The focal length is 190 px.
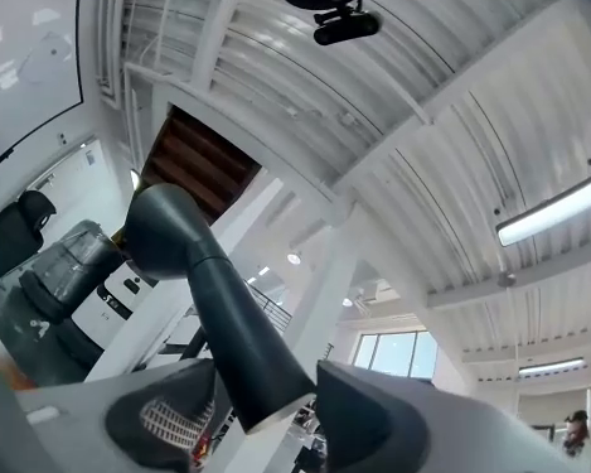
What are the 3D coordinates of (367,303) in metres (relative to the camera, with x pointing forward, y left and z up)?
(6.659, -2.708, -2.386)

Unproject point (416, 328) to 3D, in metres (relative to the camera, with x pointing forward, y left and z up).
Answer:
(5.293, -4.001, -2.787)

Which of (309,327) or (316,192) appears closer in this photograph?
(309,327)

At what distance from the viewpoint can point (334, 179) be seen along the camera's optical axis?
1.833 metres

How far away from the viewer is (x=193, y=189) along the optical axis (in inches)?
80.18

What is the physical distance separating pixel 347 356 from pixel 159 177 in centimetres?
774.0

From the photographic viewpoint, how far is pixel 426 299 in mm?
2181

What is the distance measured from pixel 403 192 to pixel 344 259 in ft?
2.872

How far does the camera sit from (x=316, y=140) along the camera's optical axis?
1.709m

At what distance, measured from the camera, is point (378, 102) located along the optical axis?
1.300m

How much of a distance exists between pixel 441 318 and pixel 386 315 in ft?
13.398

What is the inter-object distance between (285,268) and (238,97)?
5.869m

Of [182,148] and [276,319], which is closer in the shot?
[182,148]

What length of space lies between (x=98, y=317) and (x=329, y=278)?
196.4cm

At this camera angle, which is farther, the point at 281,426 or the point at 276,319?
the point at 276,319

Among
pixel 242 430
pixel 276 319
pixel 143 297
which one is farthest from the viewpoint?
pixel 276 319

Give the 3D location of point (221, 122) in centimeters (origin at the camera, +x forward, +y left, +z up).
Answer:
(164.0, 66.8, 110.8)

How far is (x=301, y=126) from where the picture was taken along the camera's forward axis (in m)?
1.668

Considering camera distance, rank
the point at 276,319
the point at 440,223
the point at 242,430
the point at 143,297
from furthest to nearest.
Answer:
the point at 276,319 > the point at 440,223 > the point at 143,297 > the point at 242,430

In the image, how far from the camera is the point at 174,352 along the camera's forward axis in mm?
993

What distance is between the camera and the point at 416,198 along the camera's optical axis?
1.674 meters

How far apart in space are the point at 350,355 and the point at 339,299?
21.910ft

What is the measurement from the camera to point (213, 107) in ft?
5.116
